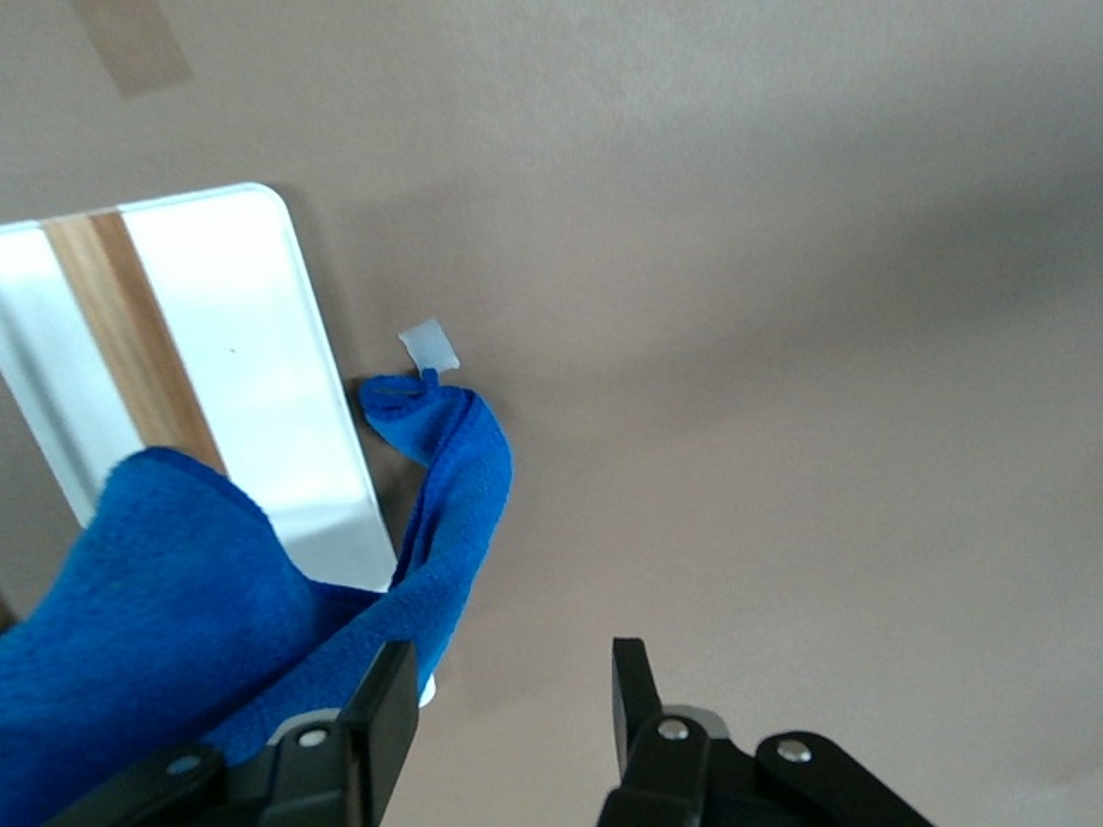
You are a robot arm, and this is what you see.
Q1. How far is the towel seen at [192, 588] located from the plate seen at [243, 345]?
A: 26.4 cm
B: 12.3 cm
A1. B

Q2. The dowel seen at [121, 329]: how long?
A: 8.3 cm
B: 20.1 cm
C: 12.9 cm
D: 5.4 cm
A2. D

